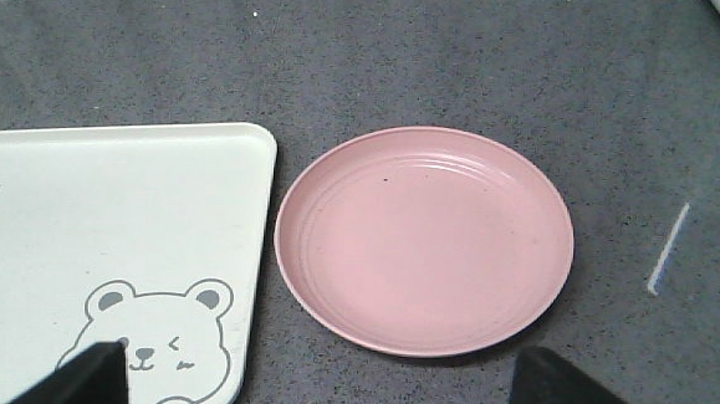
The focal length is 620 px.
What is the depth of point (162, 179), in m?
0.510
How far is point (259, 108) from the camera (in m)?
0.567
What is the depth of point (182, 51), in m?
0.639
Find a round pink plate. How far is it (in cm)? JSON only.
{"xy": [425, 239], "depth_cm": 44.5}
